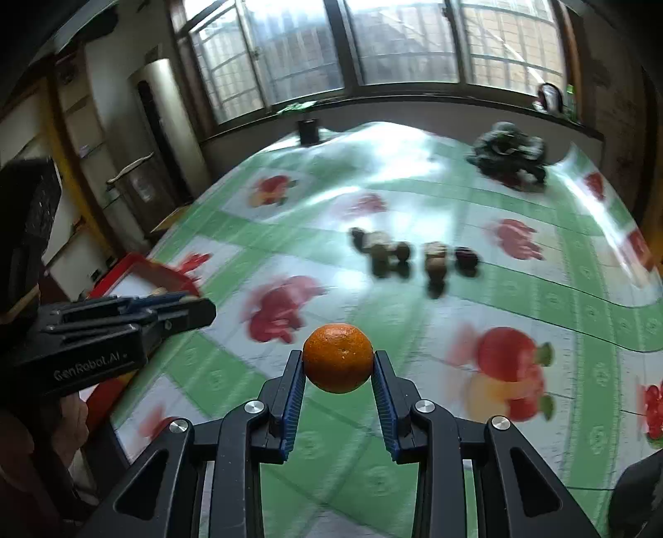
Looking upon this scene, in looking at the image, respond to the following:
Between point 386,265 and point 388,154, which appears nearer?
point 386,265

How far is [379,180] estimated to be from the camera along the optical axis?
0.41 meters

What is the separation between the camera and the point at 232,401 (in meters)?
0.18

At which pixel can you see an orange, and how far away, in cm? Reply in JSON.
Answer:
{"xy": [338, 358], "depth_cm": 10.7}

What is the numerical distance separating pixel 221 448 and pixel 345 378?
0.06m

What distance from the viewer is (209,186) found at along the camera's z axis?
1.79 metres

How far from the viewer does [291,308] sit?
0.797 feet

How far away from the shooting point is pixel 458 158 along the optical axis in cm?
44.9

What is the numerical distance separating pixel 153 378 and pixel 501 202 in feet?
1.68

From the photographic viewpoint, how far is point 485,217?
0.945 ft

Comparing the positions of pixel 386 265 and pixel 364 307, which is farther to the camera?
pixel 386 265

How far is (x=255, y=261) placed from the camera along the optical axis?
12.36 inches

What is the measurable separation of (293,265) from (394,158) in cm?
33.7

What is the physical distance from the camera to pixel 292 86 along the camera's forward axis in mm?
1292

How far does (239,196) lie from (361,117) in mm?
1082

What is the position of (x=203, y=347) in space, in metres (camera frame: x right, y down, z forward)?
(-0.129, 0.053, 0.228)

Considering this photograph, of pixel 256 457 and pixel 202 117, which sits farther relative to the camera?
pixel 202 117

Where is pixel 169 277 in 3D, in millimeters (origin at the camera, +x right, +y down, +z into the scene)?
(-239, -25, 317)
